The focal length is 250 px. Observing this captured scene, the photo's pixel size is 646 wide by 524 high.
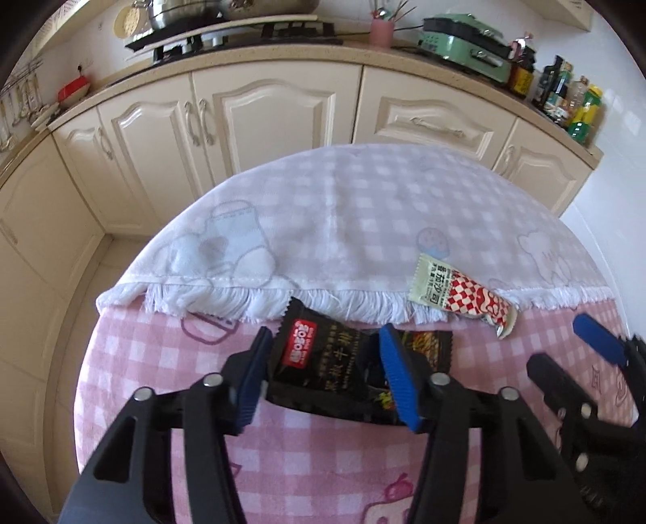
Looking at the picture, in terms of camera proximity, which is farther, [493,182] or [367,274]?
[493,182]

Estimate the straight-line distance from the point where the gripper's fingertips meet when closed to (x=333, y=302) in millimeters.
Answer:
18

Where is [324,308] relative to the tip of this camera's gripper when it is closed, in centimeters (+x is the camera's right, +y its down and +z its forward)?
(0.0, -1.4, 0.2)

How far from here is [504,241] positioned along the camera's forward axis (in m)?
0.178

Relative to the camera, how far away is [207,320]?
12.6 cm

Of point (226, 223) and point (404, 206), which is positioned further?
point (404, 206)

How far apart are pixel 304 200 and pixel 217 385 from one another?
0.480ft

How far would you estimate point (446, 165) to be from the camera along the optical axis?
236 millimetres

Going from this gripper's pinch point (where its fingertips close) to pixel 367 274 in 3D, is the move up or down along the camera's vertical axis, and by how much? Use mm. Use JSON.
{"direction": "up", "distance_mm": 32}

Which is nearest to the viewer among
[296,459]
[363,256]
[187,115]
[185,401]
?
[185,401]

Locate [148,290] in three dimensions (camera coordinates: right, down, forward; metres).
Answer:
(-0.113, 0.013, 0.129)

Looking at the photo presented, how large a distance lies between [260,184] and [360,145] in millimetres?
121

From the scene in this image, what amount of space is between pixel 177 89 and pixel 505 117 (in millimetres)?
833

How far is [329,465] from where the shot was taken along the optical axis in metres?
0.090

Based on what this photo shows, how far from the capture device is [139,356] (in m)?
0.108

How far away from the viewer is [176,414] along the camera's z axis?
2.42 inches

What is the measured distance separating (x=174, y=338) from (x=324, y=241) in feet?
0.363

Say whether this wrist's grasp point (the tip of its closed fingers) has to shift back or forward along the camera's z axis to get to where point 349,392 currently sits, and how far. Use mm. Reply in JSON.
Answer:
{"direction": "back", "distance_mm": 21}

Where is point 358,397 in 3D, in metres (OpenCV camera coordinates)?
(0.016, 0.062, 0.108)

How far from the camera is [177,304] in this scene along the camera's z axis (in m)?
0.127

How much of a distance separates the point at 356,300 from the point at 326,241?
0.150ft

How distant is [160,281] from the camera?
13.3 centimetres

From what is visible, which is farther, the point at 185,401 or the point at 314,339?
the point at 314,339

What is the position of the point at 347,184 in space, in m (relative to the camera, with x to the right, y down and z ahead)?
(0.018, -0.070, 0.197)

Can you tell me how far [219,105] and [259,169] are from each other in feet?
1.544

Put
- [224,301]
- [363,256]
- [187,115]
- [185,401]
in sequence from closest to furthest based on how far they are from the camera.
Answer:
[185,401]
[224,301]
[363,256]
[187,115]

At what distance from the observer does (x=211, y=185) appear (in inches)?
27.85
